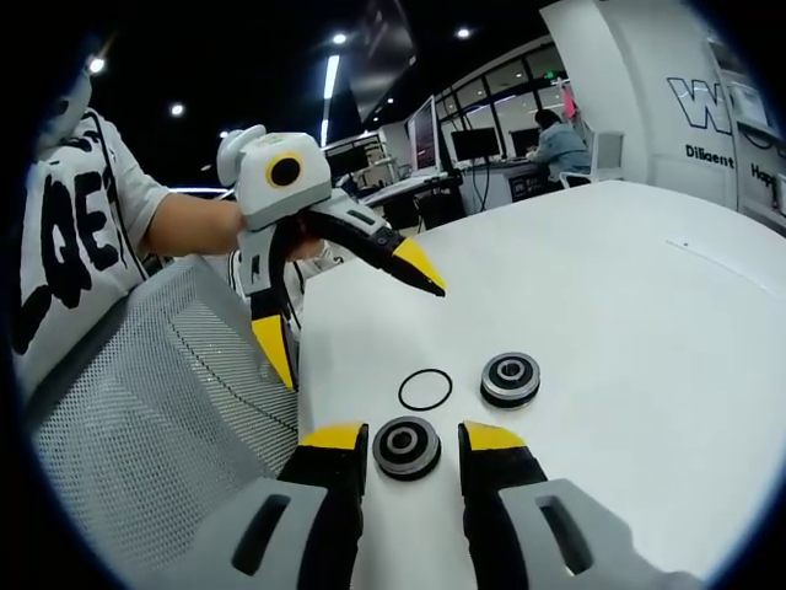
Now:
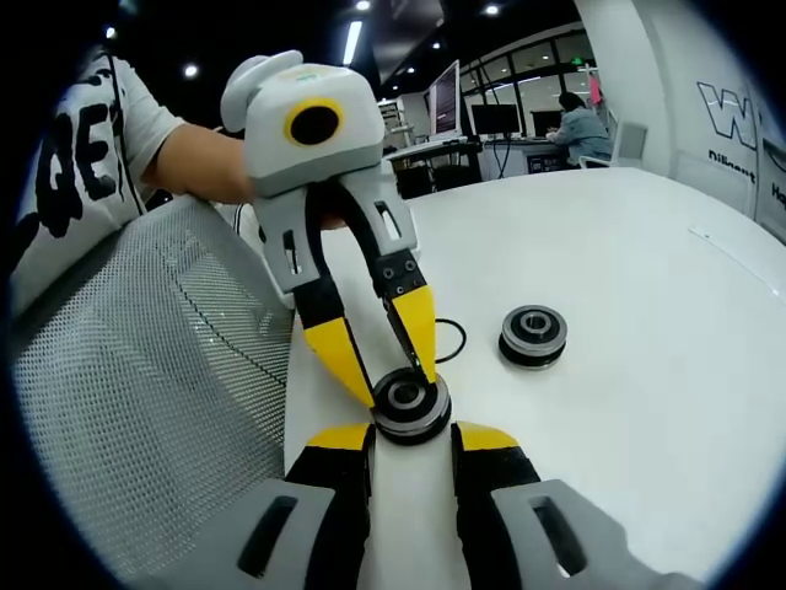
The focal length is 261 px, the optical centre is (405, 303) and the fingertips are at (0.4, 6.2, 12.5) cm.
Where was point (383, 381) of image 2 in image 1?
[382, 431]
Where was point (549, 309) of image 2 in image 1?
[523, 354]
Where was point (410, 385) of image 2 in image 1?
[405, 432]
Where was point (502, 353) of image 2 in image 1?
[484, 398]
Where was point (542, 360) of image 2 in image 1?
[520, 401]
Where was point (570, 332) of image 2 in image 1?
[544, 371]
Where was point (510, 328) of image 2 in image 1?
[488, 377]
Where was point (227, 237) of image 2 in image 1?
[228, 295]
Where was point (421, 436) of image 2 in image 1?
[417, 473]
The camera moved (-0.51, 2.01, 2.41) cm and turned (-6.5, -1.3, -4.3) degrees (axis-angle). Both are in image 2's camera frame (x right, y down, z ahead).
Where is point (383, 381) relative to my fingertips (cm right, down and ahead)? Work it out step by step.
In image 1: (382, 431)
Lens distortion: too large to triangulate
Estimated depth: about 14.1 cm
Right of the camera: about -1.2 cm
Down from the camera: about 4.4 cm
Offset = (right, down, depth) - fingertips = (-1.2, 4.4, 14.1) - (0.4, 6.2, 12.5) = (-1.6, -1.8, 1.6) cm
If I closed now, would that point be between the fingertips? no
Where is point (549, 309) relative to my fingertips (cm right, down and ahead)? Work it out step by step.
In image 1: (523, 354)
Lens distortion: too large to triangulate
Estimated depth: about 15.3 cm
Right of the camera: about 9.5 cm
Down from the camera: about 0.4 cm
Offset = (right, down, depth) - fingertips = (9.5, 0.4, 15.3) - (0.4, 6.2, 12.5) = (9.1, -5.8, 2.8) cm
If I closed now, would that point be between the fingertips? no
